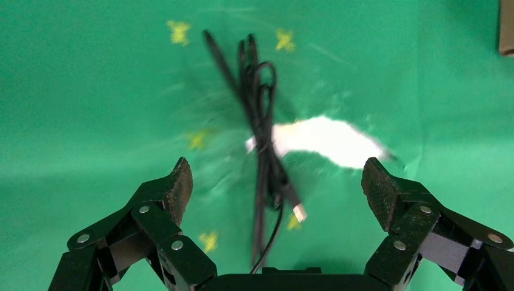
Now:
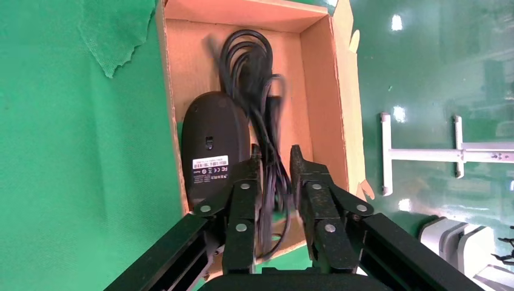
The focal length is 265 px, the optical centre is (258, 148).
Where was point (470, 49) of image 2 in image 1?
out of view
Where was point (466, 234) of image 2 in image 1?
out of view
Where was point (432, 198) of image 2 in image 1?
out of view
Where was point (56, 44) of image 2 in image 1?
out of view
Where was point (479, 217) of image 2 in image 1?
out of view
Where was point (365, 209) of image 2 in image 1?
on the gripper
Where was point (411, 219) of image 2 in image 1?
out of view
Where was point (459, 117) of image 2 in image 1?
out of view
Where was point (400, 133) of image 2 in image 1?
out of view
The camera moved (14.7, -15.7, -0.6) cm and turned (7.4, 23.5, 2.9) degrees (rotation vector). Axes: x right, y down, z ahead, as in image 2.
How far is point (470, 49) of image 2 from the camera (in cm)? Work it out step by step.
Match in image 1: out of view, so can't triangulate
Depth ~ 161.8 cm
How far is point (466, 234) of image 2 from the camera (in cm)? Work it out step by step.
Match in image 1: out of view, so can't triangulate
Depth ~ 153.8 cm
